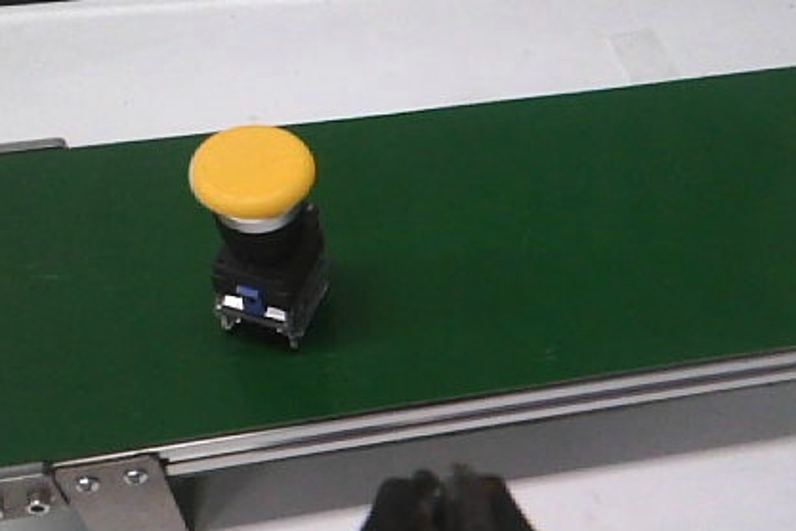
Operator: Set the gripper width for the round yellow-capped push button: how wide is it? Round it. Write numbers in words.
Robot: four centimetres
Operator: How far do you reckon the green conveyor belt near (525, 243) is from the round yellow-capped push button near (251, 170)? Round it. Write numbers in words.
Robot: thirteen centimetres
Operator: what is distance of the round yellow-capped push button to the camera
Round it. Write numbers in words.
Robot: twenty-eight centimetres
